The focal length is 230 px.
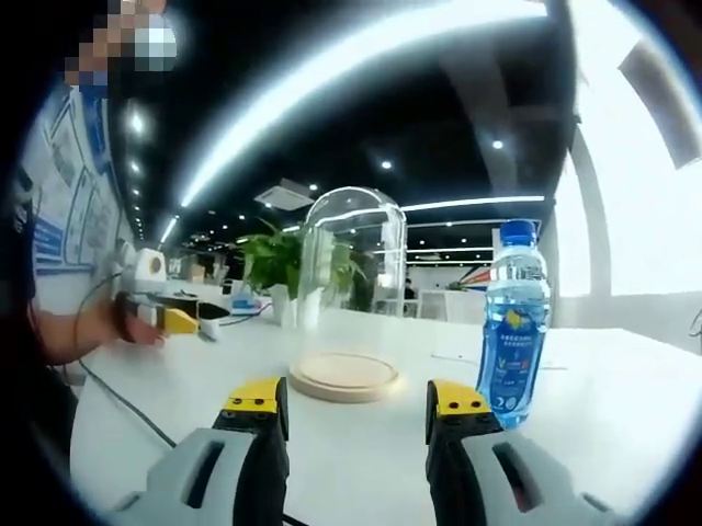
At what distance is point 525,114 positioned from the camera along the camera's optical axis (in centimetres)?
165.3

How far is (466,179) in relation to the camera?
10.513ft

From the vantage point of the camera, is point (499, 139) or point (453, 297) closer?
point (453, 297)

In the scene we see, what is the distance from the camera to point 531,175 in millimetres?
2664

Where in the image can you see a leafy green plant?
[274, 261]

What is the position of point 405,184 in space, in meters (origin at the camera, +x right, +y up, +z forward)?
(0.741, 1.408, 3.608)

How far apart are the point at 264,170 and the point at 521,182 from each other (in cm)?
421.0

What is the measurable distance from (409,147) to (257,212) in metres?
3.59

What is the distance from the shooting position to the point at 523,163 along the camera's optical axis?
97.61 inches

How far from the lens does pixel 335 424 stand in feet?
0.60

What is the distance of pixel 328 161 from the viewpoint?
3.17 metres

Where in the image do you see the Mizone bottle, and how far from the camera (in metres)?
(512, 327), 0.162 metres

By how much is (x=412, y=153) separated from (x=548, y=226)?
2971 mm

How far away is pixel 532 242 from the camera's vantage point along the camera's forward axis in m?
0.17

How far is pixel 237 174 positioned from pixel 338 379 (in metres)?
4.12

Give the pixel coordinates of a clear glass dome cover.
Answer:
(353, 279)

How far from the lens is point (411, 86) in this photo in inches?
68.68

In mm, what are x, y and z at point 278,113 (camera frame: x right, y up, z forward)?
(-980, 1858, 2163)

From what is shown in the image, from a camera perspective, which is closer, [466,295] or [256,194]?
[466,295]
